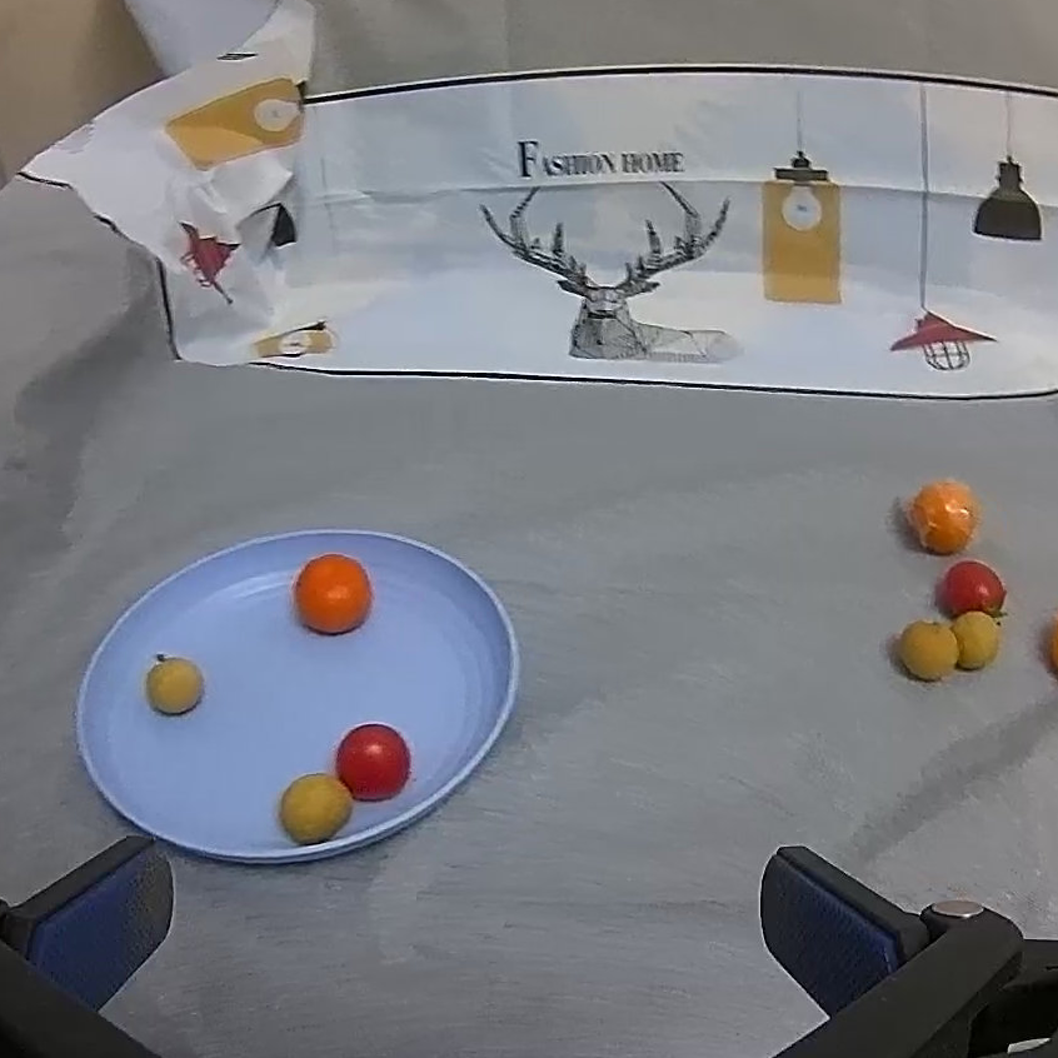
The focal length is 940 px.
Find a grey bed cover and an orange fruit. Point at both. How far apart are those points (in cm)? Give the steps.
Grey bed cover: pixel (665, 493), depth: about 51.5 cm
Orange fruit: pixel (334, 593), depth: about 44.0 cm
Offset across the image: about 18.4 cm
Depth offset = 51.5 - 44.0 = 7.5 cm
Distance = sqrt(offset across the image^2 + depth offset^2) = sqrt(18.4^2 + 7.5^2) = 19.9 cm
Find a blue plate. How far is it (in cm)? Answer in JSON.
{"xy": [478, 693], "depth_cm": 40.5}
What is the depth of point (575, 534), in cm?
49.7
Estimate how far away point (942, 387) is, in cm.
56.0
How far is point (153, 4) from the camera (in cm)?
63.2
